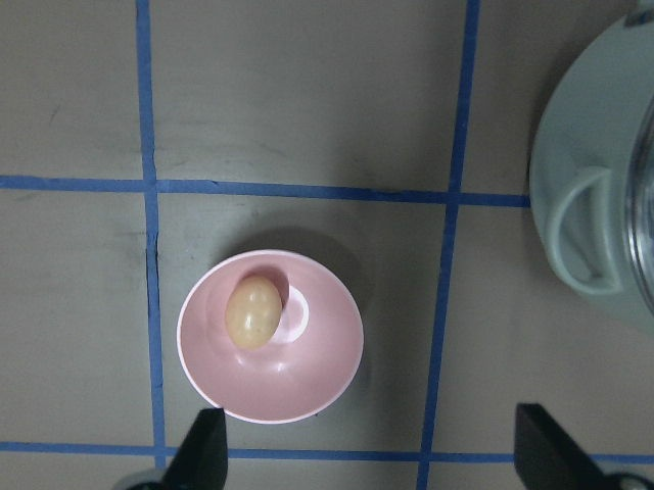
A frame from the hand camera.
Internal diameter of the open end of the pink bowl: 12.7cm
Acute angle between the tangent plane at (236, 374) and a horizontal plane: 64°
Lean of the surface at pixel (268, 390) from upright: 25°
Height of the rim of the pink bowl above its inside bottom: 4.9cm
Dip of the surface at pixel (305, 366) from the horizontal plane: 52°
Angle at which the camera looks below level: 77°
